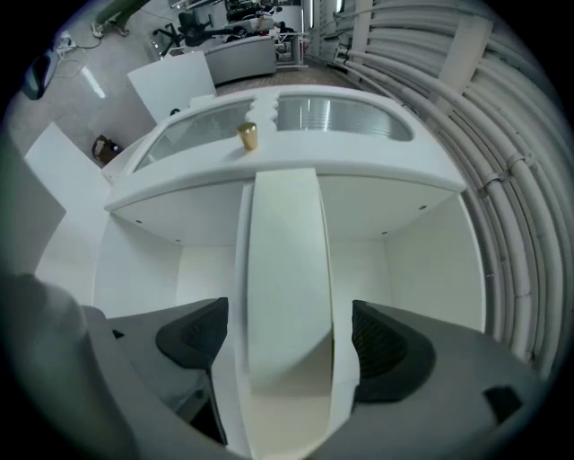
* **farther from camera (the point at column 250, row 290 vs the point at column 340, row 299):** the point at column 340, row 299
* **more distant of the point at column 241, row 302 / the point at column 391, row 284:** the point at column 391, row 284
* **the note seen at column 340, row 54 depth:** can't see any note
